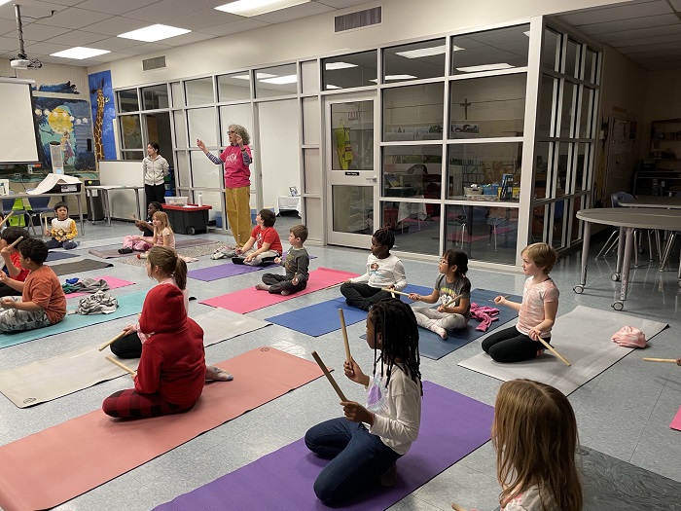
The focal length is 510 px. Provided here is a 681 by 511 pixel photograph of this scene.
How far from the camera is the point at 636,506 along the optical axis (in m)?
1.94

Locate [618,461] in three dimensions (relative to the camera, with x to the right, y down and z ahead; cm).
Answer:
(124, 92, 227)

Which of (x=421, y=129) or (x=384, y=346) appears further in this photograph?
(x=421, y=129)

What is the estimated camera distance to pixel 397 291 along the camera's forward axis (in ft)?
14.0

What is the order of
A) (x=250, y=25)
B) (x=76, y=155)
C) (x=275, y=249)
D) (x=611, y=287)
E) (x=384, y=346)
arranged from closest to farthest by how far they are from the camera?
(x=384, y=346) < (x=611, y=287) < (x=275, y=249) < (x=250, y=25) < (x=76, y=155)

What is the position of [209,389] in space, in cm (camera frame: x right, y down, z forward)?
(-77, 79, 300)

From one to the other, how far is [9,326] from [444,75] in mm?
5119

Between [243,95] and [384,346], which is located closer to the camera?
[384,346]

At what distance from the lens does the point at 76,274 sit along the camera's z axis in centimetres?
598

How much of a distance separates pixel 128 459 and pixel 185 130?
7808mm

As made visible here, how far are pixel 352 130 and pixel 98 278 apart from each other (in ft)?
12.5

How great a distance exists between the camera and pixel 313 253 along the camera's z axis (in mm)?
7273

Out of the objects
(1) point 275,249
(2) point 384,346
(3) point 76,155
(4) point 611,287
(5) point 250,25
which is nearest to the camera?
(2) point 384,346

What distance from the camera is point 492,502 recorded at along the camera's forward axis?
6.62 feet

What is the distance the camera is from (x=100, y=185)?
35.0ft

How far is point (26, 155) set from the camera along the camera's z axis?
30.9ft

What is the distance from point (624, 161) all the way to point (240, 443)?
8.95m

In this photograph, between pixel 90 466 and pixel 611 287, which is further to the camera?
pixel 611 287

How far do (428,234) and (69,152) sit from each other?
817cm

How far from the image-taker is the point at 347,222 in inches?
298

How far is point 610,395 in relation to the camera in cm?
291

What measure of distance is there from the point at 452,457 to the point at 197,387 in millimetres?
1370

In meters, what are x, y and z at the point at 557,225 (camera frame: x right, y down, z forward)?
(2.90, -0.40, 6.80)
